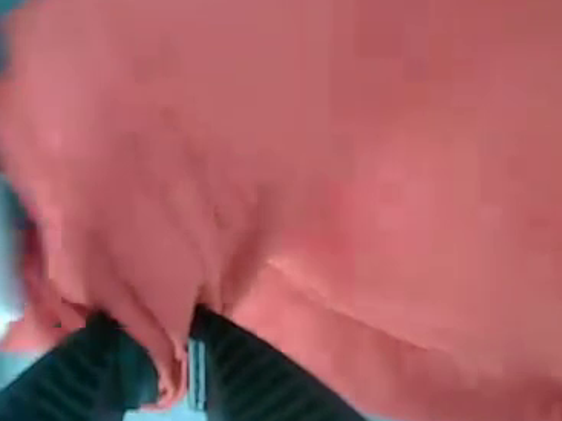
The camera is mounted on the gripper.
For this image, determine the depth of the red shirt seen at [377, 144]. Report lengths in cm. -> 14.6 cm.
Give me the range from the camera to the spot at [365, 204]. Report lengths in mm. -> 152 mm.
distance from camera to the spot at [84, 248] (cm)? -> 12.9 cm.
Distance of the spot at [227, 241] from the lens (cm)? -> 14.6 cm.
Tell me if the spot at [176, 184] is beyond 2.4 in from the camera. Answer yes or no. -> Yes.
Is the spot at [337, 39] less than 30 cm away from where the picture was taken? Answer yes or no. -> Yes.
